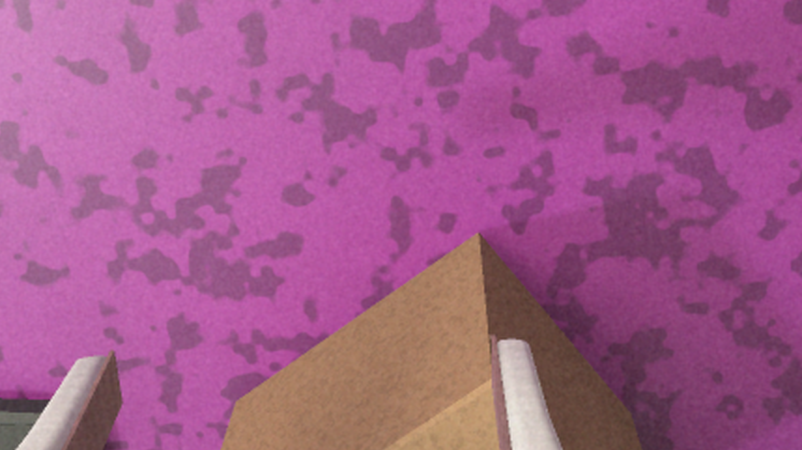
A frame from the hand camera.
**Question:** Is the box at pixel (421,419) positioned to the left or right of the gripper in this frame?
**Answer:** Right.

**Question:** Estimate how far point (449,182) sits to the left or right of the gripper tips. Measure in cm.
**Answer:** Right 2.3 cm.

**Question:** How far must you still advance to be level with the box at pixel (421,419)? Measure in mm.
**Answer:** 17 mm.

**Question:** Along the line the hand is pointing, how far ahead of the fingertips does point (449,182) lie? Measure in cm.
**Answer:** 7.1 cm.

